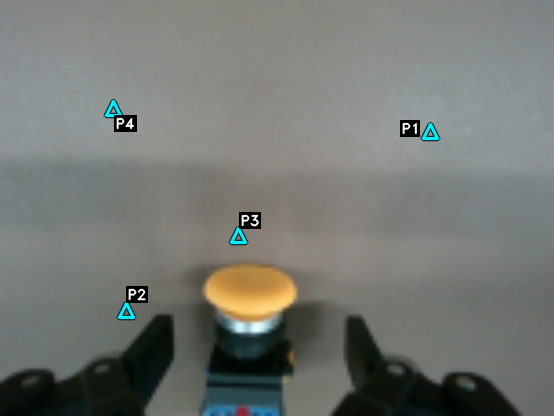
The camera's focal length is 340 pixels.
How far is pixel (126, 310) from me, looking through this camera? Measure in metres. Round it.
0.16
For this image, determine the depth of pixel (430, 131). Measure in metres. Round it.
0.15
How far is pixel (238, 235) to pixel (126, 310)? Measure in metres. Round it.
0.07
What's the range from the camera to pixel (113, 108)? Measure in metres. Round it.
0.14
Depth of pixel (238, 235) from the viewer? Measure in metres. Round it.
0.16
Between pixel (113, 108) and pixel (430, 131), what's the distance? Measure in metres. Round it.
0.14
